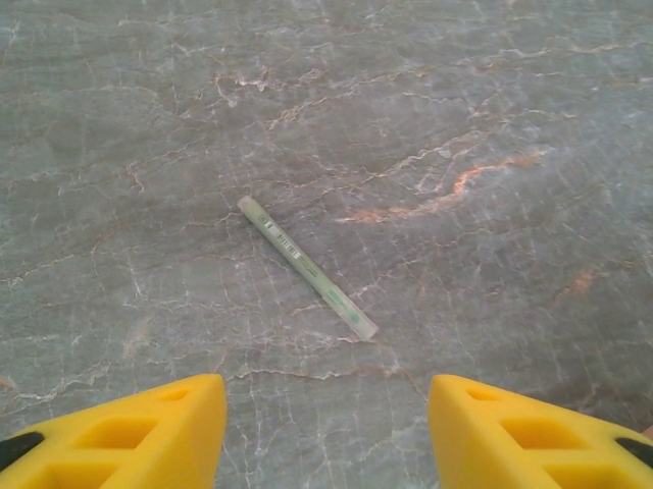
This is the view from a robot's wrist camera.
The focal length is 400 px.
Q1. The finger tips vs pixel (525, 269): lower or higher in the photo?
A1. The finger tips are lower in the photo.

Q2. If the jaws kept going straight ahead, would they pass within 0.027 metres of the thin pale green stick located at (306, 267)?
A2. no

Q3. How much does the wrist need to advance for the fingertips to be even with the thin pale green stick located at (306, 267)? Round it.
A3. In the gripper's forward direction, the gap from the tips to the thin pale green stick located at (306, 267) measures 16 centimetres.

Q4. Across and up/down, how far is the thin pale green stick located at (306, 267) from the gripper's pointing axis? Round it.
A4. Aligning the claw with the thin pale green stick located at (306, 267) in the gripper's own frame takes 1 centimetre to the left and 5 centimetres down.

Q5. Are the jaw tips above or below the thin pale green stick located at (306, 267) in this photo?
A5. The jaw tips appear below the thin pale green stick located at (306, 267) in the photo.

